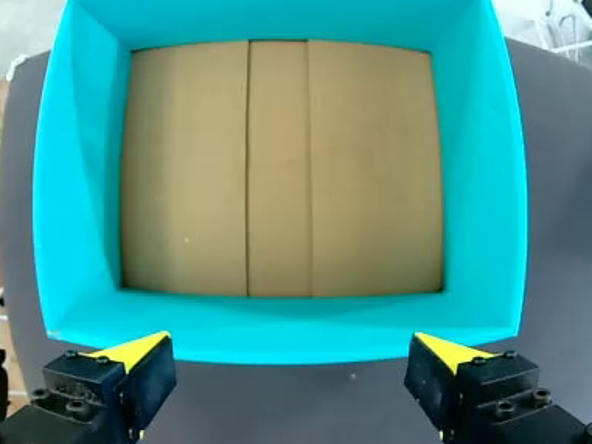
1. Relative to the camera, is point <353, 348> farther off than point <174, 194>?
Nope.
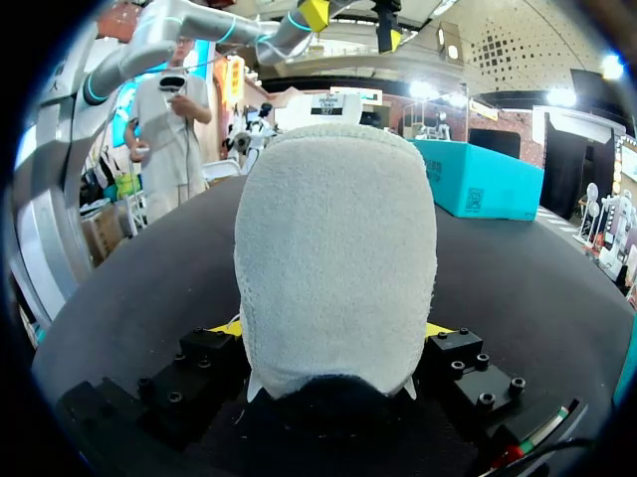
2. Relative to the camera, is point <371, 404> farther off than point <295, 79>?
Nope.
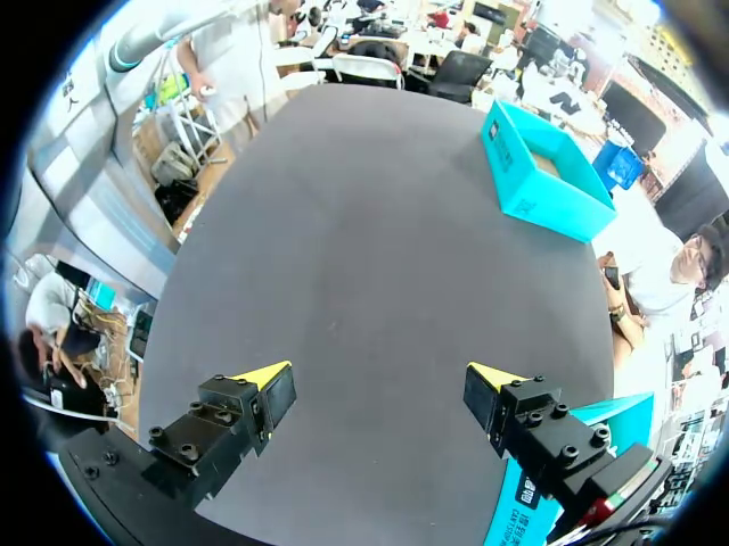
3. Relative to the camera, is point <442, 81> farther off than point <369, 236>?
Yep.
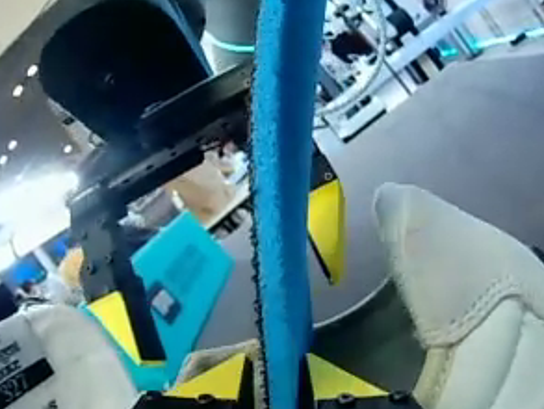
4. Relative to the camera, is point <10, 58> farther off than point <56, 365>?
Yep.
